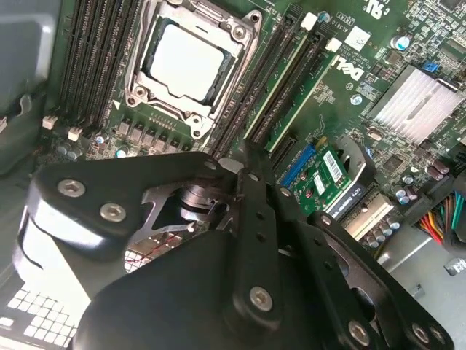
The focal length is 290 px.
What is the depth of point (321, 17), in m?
0.181
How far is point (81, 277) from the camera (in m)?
0.068
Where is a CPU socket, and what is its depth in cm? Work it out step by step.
Location: (193, 49)
Edge pixels: (132, 51), (241, 78)
Apparent size = √((241 - 132)² + (78 - 51)²) = 112 px
Physical size ≈ 7.9 cm
Depth = focal length × physical size / apparent size = 290 × 7.9 / 112 = 20.5 cm
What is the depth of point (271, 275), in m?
0.073
